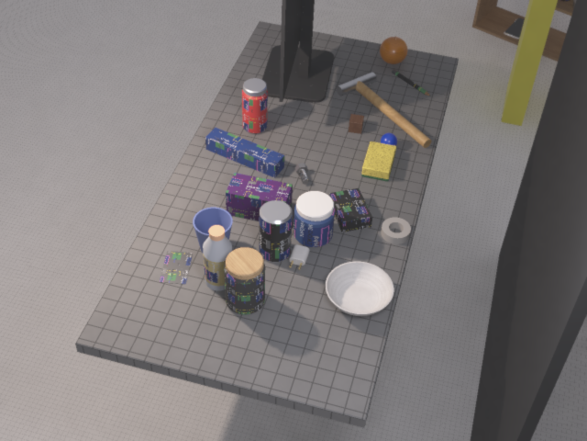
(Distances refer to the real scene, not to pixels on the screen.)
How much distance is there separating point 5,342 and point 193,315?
3.424 ft

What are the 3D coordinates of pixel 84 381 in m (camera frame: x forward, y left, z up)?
(2.398, 0.584, -0.450)

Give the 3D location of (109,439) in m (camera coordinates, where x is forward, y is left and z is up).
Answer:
(2.275, 0.488, -0.581)

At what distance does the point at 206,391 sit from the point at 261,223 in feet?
2.761

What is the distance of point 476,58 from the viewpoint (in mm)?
3550

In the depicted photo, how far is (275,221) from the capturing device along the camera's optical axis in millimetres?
1693

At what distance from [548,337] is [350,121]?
34.57 inches

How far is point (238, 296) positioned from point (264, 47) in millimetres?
916

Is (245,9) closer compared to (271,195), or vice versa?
(271,195)

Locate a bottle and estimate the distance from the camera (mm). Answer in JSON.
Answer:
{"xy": [215, 257], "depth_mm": 1650}

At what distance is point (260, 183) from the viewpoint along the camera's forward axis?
1.844m

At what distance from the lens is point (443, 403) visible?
2.385 meters

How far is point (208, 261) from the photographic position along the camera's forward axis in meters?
1.665

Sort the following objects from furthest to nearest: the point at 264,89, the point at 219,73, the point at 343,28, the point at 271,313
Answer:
the point at 343,28 > the point at 219,73 > the point at 264,89 > the point at 271,313

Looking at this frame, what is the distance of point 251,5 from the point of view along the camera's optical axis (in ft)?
12.396

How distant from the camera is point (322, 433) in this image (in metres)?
2.309

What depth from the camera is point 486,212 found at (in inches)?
114.89

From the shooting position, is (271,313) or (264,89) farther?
(264,89)

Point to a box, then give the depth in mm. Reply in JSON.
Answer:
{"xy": [245, 152], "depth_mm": 1956}
